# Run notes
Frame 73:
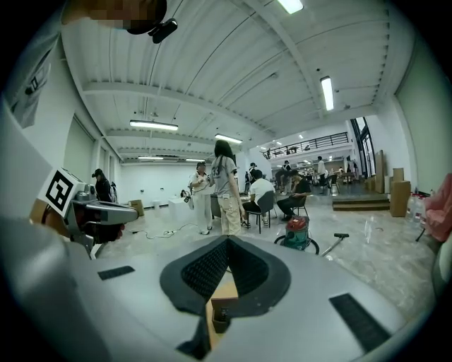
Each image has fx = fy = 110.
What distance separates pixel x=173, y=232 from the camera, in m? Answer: 2.16
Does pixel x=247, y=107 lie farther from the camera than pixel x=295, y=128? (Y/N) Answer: N.
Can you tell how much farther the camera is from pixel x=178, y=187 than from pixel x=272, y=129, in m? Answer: 2.42
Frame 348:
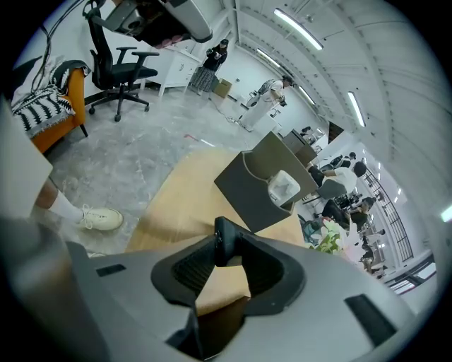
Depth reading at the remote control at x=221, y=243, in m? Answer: 0.10
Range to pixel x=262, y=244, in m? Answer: 0.08
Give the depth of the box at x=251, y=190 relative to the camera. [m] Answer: 0.22
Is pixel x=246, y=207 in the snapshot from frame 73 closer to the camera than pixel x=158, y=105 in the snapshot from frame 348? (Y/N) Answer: N.
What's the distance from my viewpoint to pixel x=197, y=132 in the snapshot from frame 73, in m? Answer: 3.43
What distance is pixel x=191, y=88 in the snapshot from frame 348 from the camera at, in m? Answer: 2.41
